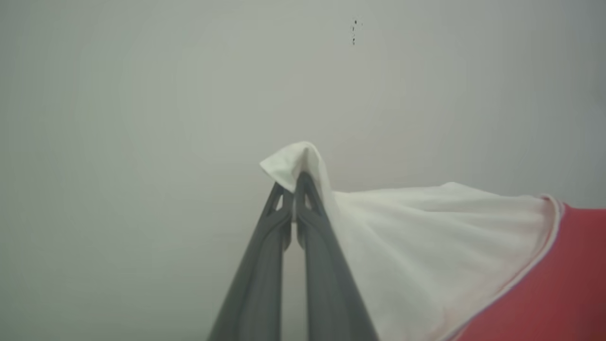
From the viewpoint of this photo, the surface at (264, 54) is 46.2 centimetres away.
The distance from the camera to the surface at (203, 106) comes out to 45.8 centimetres.
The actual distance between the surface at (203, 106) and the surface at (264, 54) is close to 16.0 centimetres.
